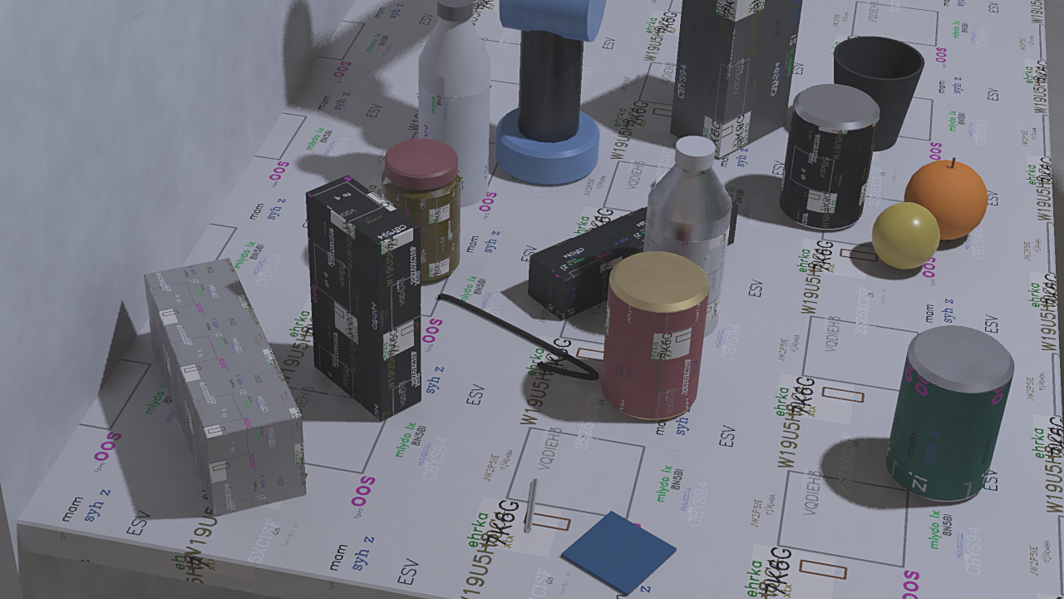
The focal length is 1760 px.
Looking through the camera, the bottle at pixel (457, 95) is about 1.49 m away.
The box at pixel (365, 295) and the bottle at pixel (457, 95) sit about 0.29 m from each other.
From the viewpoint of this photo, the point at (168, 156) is 1.40 m away.
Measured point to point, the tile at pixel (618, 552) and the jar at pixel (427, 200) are 0.35 m apart.
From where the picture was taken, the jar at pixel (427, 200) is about 1.41 m away.
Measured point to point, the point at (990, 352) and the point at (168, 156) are 0.65 m apart.
